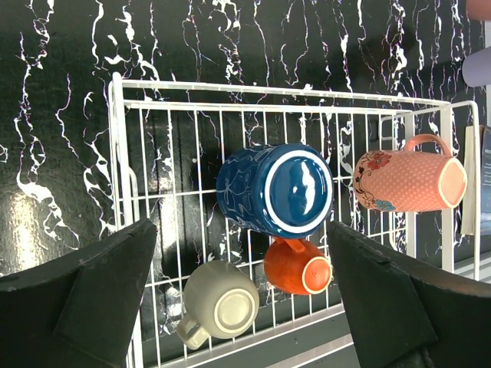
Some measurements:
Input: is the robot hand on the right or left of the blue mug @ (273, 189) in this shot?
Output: left
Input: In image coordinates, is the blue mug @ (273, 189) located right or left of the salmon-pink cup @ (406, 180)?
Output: left
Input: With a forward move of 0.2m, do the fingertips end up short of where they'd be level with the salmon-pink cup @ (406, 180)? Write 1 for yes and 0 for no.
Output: 0
